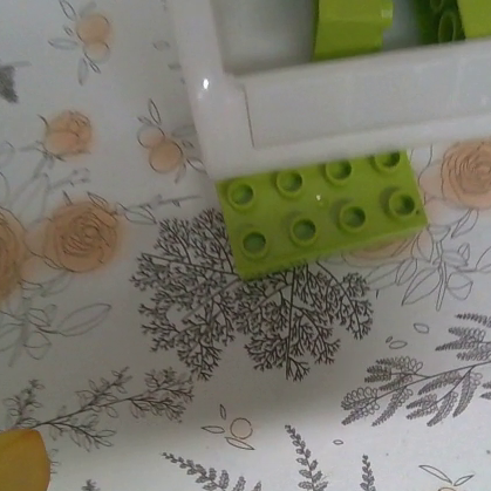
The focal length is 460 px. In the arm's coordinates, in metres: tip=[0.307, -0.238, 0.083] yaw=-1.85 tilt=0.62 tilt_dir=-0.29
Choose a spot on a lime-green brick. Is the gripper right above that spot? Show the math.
Lime-green brick: at (288, 217)
Where the gripper would land: (271, 412)
Error right in the image: about 0.006 m
Error up in the image: about 0.063 m
Image right, in the arm's axes = (cos(yaw), sin(yaw)) = (cos(-1.85), sin(-1.85)) = (-0.276, -0.961)
Image up, in the arm's axes = (-sin(yaw), cos(yaw)) = (0.961, -0.276)
Move = error right * image right + error up * image up = 0.006 * (-0.276, -0.961) + 0.063 * (0.961, -0.276) = (0.059, -0.023) m
New position = tip + move = (0.307, -0.238) + (0.059, -0.023) = (0.366, -0.261) m
Distance to move = sqrt(0.059^2 + (-0.023)^2) = 0.063 m
Lined up (within 0.02 m)? 0.063 >= 0.02, so no
